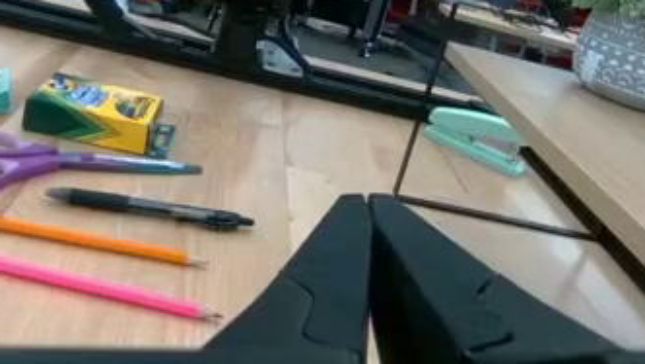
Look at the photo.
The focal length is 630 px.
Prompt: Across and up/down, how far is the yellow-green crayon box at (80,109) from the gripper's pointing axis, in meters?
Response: You'd move 0.186 meters left and 0.118 meters down.

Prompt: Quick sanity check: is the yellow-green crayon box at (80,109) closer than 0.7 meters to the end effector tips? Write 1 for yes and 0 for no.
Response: 1

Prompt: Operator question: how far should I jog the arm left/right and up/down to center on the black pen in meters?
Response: Approximately 0.069 meters left and 0.169 meters down.

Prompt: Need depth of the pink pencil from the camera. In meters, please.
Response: 0.346 meters, roughly.

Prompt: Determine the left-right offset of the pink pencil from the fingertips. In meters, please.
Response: 0.104 meters left or so.

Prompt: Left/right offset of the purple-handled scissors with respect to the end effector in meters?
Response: Approximately 0.214 meters left.

